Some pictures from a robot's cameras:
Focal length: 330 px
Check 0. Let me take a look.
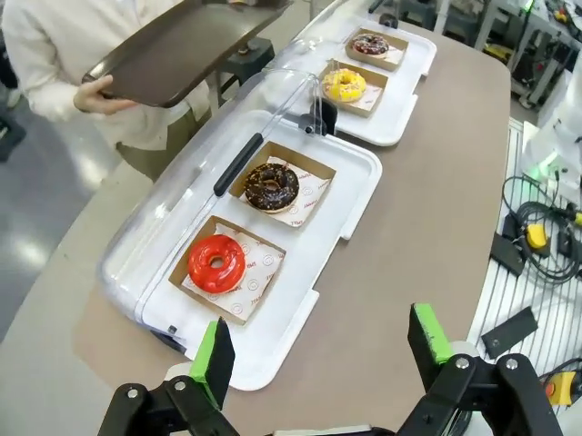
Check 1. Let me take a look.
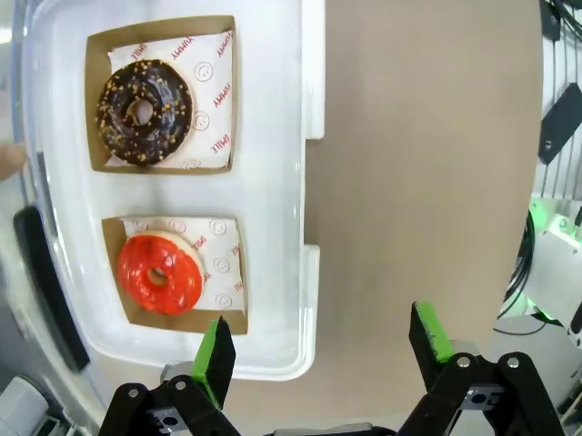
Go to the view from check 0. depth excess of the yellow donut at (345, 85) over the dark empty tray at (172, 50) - 0.141 meters
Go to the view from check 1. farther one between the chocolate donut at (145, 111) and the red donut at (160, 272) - the red donut
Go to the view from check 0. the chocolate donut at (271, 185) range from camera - 0.557 meters
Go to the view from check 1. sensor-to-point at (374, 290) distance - 0.347 meters
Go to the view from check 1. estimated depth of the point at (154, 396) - 0.092 meters
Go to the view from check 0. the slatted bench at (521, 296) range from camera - 0.613 meters
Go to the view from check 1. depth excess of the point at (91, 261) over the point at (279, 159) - 0.052 meters
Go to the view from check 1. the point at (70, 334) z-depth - 0.137 meters
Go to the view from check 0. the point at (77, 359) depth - 1.229 meters
